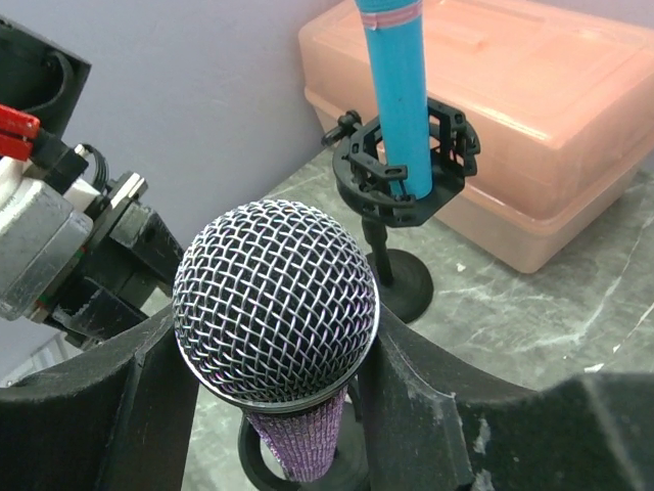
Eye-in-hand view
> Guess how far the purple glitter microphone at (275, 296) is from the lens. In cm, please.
9.7 cm.
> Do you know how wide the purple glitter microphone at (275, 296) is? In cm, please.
4.8 cm.
